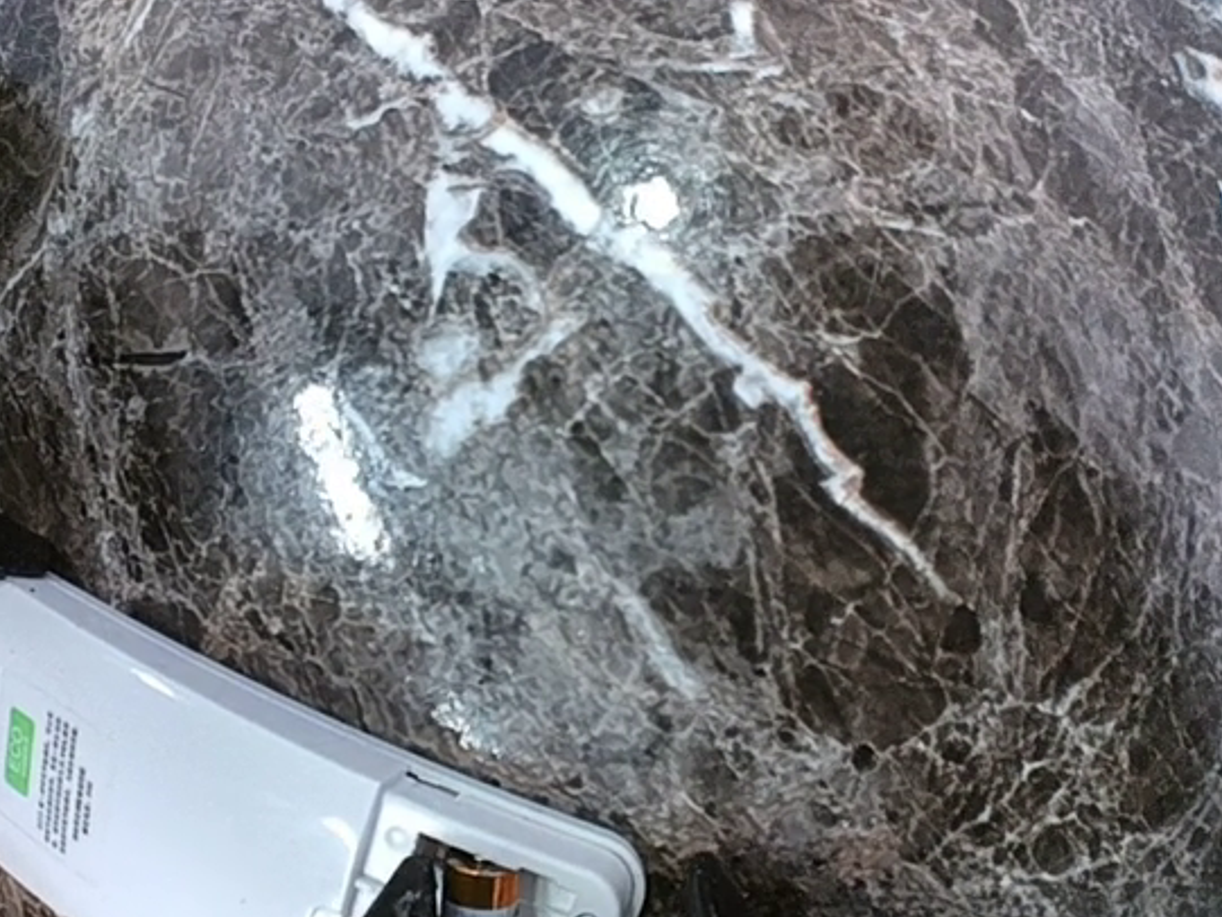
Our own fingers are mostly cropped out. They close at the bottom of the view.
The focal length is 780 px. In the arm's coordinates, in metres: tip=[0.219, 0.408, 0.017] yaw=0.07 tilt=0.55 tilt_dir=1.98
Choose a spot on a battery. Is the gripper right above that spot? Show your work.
Battery: pixel (479, 891)
Going straight down, the gripper lands at: (560, 889)
Offset right in the image: about -0.009 m
Offset up in the image: about 0.002 m
Image right, in the arm's axes = (cos(yaw), sin(yaw)) = (cos(0.07), sin(0.07)) = (0.998, 0.070)
Image up, in the arm's axes = (-sin(yaw), cos(yaw)) = (-0.070, 0.998)
Move = offset right * image right + offset up * image up = -0.009 * (0.998, 0.070) + 0.002 * (-0.070, 0.998) = (-0.009, 0.001) m
New position = tip + move = (0.219, 0.408) + (-0.009, 0.001) = (0.210, 0.409) m
Distance to move = sqrt((-0.009)^2 + 0.001^2) = 0.009 m
Lined up (within 0.02 m)? 0.009 < 0.02, so yes
